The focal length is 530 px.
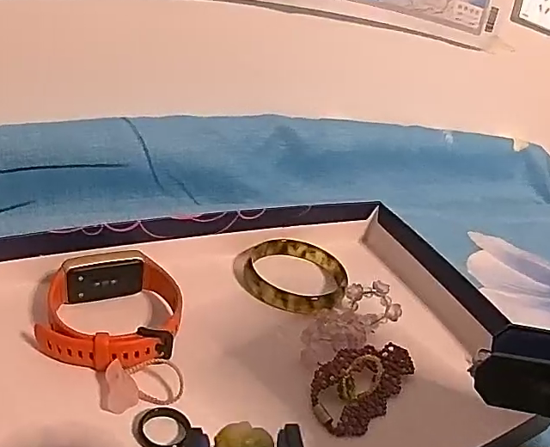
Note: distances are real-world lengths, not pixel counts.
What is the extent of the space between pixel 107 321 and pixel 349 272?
15.4 cm

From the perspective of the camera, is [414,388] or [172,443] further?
[414,388]

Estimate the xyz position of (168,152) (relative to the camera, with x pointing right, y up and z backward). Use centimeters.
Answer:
(-7.6, 5.2, -37.6)

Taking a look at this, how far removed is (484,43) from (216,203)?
1.068 ft

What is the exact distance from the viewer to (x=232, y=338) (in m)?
0.26

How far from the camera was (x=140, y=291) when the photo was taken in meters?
0.27

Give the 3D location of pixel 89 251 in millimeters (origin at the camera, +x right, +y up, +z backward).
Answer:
(-98, -13, -270)

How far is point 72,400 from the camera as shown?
7.96 inches

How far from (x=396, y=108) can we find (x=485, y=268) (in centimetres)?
18.3

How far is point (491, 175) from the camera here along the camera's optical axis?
55.4 cm

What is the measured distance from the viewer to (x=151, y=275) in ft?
0.86

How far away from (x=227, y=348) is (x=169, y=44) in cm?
22.7

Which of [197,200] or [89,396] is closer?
[89,396]

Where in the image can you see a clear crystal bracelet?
(346, 324)

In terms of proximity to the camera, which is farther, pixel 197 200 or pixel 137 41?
pixel 197 200

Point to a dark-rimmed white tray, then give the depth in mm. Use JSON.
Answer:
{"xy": [142, 234], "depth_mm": 284}

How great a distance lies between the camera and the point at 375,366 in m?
0.25

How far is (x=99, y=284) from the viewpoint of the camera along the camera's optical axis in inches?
10.01

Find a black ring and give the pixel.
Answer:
[142,429]

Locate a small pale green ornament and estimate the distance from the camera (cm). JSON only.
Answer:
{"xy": [244, 445], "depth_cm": 11.3}

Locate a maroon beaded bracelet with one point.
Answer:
(372, 399)

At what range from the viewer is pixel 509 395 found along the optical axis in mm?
156

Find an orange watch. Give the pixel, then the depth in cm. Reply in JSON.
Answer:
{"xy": [107, 313], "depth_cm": 25.2}
